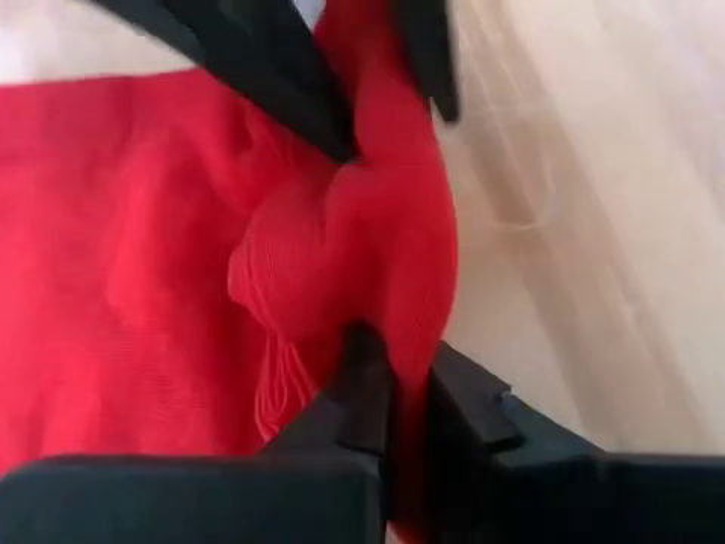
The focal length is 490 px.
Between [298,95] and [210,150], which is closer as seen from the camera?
[298,95]

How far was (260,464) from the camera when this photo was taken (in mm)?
35

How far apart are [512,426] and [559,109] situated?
3.45 inches

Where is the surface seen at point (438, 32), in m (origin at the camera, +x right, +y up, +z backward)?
(0.015, 0.046, -0.095)

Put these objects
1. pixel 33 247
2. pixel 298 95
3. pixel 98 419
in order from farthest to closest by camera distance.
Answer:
pixel 33 247 > pixel 98 419 > pixel 298 95

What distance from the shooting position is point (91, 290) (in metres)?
0.131

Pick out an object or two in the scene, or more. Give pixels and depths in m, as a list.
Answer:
- napkin [394, 327]: 0.092 m

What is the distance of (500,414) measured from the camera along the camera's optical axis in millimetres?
68

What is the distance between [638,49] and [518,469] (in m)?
0.116

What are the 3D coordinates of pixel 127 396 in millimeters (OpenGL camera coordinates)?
(-58, -31, -118)

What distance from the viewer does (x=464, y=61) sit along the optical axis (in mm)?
131

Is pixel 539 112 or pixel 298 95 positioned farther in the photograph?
pixel 539 112

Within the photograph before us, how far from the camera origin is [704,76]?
0.118m

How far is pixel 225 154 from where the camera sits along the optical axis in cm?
13.5

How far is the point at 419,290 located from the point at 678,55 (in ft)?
0.302

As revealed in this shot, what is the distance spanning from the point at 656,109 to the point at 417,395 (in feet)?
0.298

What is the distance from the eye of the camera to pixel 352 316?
0.104 m

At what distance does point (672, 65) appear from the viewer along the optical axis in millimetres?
120
